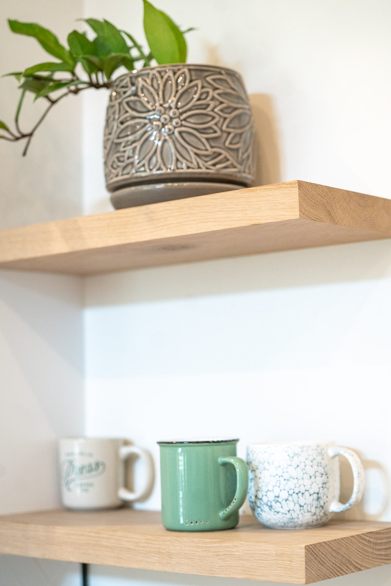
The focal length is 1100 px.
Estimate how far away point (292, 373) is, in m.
1.318
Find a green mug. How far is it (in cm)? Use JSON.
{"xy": [202, 484], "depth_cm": 120.4}
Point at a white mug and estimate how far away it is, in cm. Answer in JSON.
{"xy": [298, 482], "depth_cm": 117.4}
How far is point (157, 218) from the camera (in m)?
1.206
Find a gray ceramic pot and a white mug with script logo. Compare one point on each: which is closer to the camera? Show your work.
Gray ceramic pot: pixel (177, 133), depth ≈ 123.9 cm
White mug with script logo: pixel (98, 473), depth ≈ 141.3 cm
Comparison: 123.9 < 141.3
Answer: gray ceramic pot
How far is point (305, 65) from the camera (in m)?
1.331
